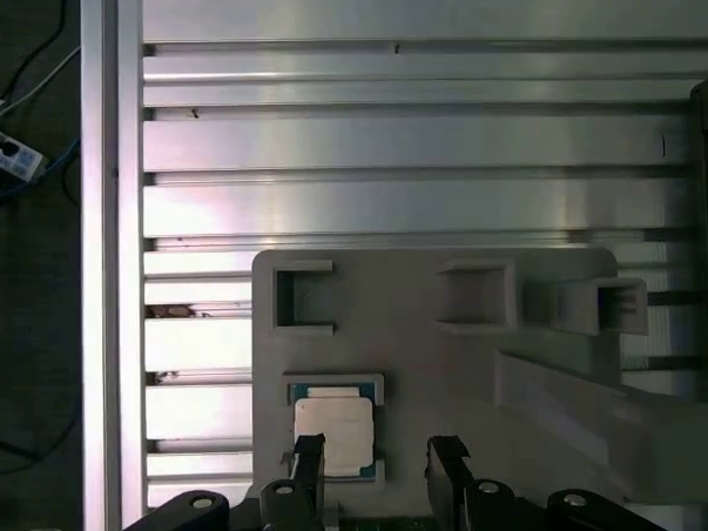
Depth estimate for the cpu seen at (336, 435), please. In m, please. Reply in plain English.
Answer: Looks like 0.251m.
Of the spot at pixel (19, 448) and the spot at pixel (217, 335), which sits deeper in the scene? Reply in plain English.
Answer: That's the spot at pixel (19, 448).
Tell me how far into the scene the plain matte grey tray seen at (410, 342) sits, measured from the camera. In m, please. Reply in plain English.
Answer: I'd estimate 0.271m.
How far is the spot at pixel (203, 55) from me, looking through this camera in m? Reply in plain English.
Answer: I'd say 0.283m.
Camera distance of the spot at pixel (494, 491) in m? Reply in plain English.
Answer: It's about 0.107m away.
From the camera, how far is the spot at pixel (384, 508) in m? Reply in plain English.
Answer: It's roughly 0.265m from the lens.
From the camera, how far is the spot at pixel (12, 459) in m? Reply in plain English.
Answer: Its depth is about 1.047m.
